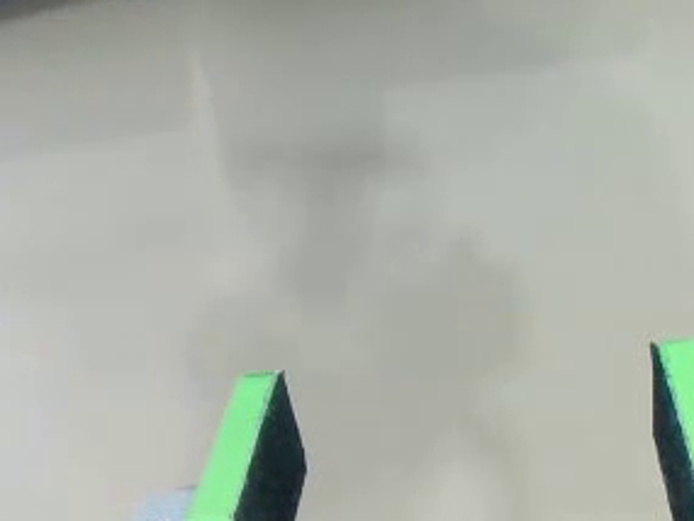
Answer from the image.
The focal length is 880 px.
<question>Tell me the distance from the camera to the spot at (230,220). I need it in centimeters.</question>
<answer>42.0 centimetres.</answer>
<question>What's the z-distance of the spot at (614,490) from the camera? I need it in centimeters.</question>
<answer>42.6 centimetres.</answer>
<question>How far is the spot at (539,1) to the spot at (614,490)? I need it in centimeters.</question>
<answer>24.9 centimetres.</answer>
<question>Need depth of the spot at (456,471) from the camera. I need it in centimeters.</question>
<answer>42.6 centimetres.</answer>
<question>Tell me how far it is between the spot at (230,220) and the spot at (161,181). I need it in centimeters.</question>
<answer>3.8 centimetres.</answer>
